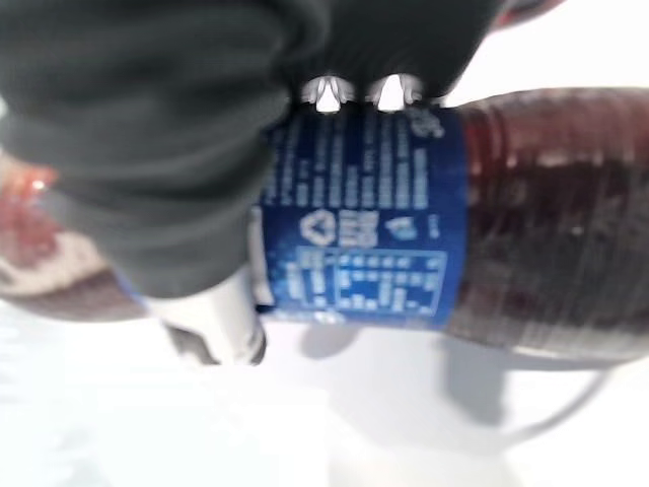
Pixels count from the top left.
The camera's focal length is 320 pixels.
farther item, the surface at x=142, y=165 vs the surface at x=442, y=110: surface at x=442, y=110
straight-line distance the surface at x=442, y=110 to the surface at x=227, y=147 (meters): 0.054
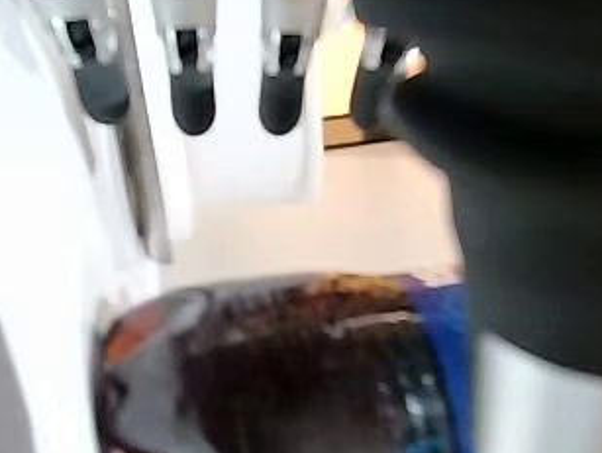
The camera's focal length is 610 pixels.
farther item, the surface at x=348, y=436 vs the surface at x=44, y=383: surface at x=348, y=436
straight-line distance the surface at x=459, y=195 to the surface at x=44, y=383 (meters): 0.084
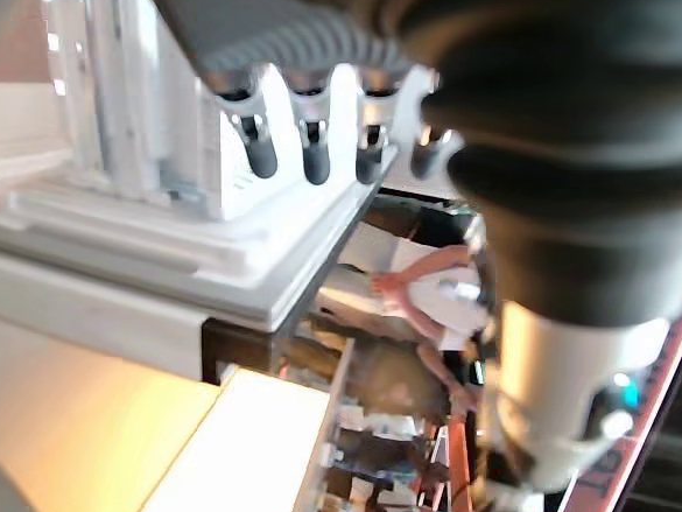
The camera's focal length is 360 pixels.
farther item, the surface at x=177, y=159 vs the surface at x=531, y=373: surface at x=177, y=159
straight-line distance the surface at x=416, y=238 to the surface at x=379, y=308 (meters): 0.265
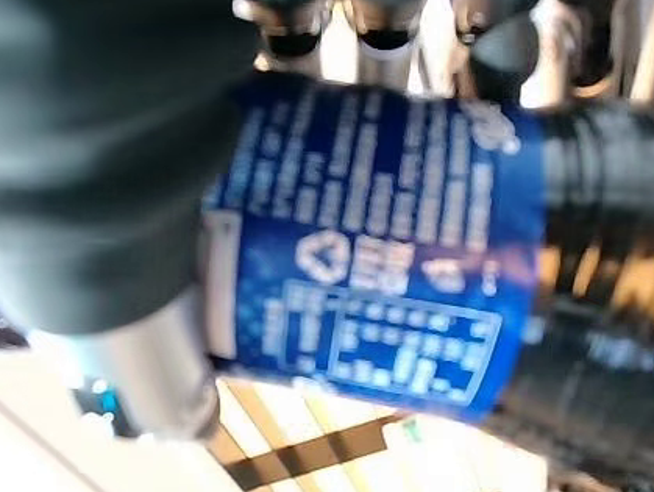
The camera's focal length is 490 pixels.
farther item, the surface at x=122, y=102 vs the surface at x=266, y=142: surface at x=266, y=142
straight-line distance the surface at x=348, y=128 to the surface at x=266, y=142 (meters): 0.014
